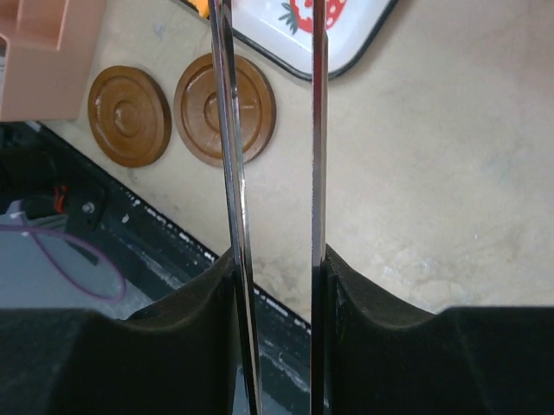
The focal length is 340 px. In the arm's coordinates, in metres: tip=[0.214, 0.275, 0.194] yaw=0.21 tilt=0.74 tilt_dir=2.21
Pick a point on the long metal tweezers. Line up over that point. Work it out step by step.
Long metal tweezers: at (223, 34)
Going straight down, the gripper lands at: (351, 185)
Offset right in the picture ≈ -0.002 m
Offset up in the picture ≈ 0.078 m
Picture right, in the arm's axes = (cos(yaw), sin(yaw)) = (cos(0.21), sin(0.21)) = (0.978, 0.208)
Picture up, in the arm's axes = (-sin(yaw), cos(yaw)) = (-0.208, 0.978)
Move = offset right * picture right + offset up * picture up = -0.002 * (0.978, 0.208) + 0.078 * (-0.208, 0.978) = (-0.018, 0.076) m
New position = tip + move = (0.214, 0.275) + (-0.018, 0.076) = (0.196, 0.351) m
Distance to move = sqrt((-0.018)^2 + 0.076^2) = 0.078 m
Lined up before moving (within 0.02 m)? 0.078 >= 0.02, so no
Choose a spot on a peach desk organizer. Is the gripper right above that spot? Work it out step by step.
Peach desk organizer: at (48, 36)
Going straight down, the gripper lands at: (351, 185)
Offset right in the picture ≈ -0.311 m
Offset up in the picture ≈ 0.147 m
Picture right, in the arm's axes = (cos(yaw), sin(yaw)) = (cos(0.21), sin(0.21)) = (0.978, 0.208)
Picture up, in the arm's axes = (-sin(yaw), cos(yaw)) = (-0.208, 0.978)
Move = offset right * picture right + offset up * picture up = -0.311 * (0.978, 0.208) + 0.147 * (-0.208, 0.978) = (-0.335, 0.079) m
New position = tip + move = (0.214, 0.275) + (-0.335, 0.079) = (-0.121, 0.354) m
Distance to move = sqrt((-0.335)^2 + 0.079^2) = 0.344 m
Lined up (within 0.02 m)? 0.344 >= 0.02, so no
